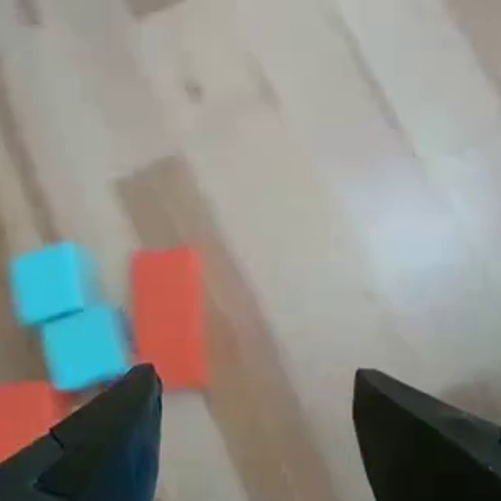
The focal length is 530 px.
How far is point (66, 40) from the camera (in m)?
0.278
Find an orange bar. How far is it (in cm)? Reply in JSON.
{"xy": [167, 316], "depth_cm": 22.9}
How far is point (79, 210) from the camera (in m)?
0.263
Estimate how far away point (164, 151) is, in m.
0.260
